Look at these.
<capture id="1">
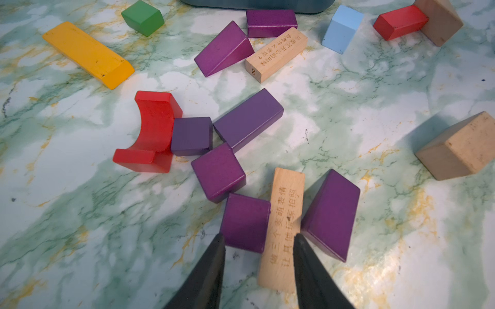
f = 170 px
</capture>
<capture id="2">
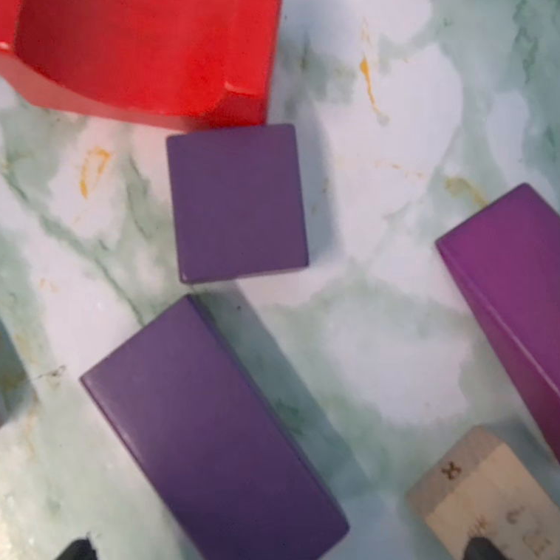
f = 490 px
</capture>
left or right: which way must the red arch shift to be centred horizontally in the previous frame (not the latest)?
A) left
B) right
B)

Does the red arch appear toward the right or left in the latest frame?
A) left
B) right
A)

